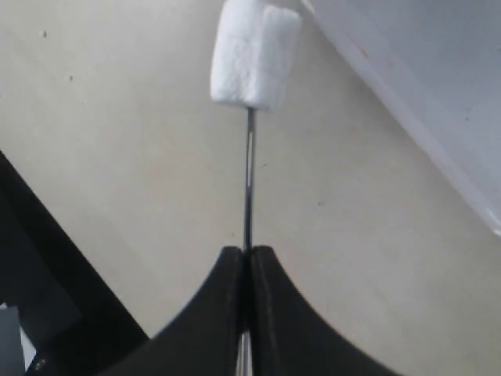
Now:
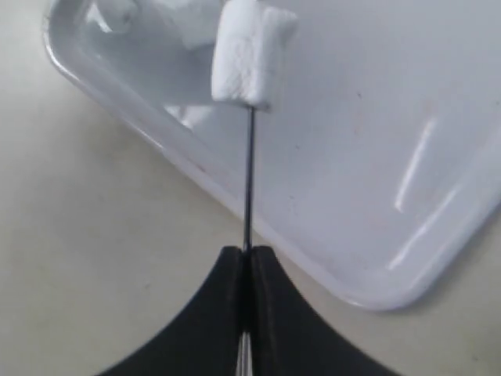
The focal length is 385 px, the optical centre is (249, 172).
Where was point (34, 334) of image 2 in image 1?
[148, 182]
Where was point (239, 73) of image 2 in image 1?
moved
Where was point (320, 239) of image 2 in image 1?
[490, 164]
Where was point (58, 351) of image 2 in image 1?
[166, 203]
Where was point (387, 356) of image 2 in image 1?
out of view
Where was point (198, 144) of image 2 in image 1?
[367, 18]
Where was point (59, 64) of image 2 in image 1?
out of view
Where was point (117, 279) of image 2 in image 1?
[237, 151]
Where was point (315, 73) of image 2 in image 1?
out of view
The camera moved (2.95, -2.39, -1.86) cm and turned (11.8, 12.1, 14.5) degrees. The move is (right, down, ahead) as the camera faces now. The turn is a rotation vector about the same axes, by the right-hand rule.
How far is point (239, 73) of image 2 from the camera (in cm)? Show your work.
Match in image 1: it moved, so can't triangulate
Depth ≈ 10.3 cm
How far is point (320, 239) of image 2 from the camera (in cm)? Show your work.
Match in image 1: (490, 164)
Lens distortion: small
With the camera's turn undone = (490, 164) rotated by (-11.8, -12.1, -14.5) degrees = (391, 195)
Disparity in x = 391 - 320 = 71 px
Pixels from centre = 391 - 249 = 142 px
Depth = (focal length × move right - pixels from centre × move ahead) / disparity = (385 × 2.95 - 142 × (-1.86)) / 71 = (1135.75 - (-264.12)) / 71 = 1399.87 / 71 = 19.7 cm
